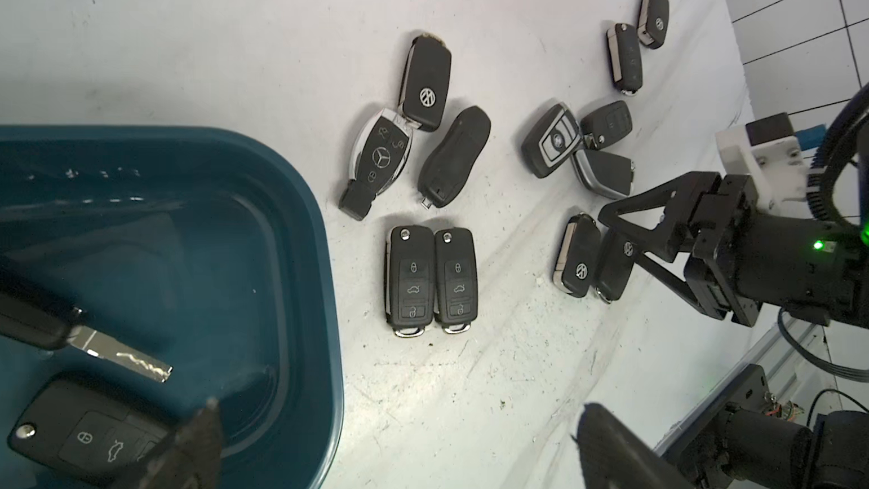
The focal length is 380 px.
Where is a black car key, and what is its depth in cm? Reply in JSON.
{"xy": [446, 170], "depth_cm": 26.4}
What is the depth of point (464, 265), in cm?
26.6
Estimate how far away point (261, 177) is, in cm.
18.6
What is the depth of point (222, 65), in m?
0.223
